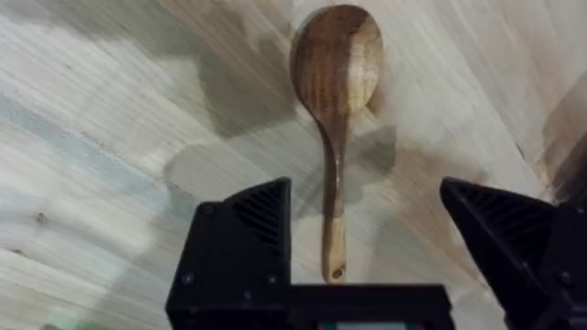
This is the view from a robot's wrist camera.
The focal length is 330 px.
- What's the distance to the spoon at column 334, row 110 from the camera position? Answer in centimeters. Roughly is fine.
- 25 centimeters.
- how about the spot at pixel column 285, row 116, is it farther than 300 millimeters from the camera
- No.
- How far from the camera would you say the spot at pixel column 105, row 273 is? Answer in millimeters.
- 238 millimeters.
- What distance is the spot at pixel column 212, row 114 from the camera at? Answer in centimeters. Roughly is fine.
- 23 centimeters.
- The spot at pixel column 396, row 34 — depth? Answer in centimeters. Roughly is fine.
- 26 centimeters.
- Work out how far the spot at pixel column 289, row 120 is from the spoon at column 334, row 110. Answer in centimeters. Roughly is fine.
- 3 centimeters.
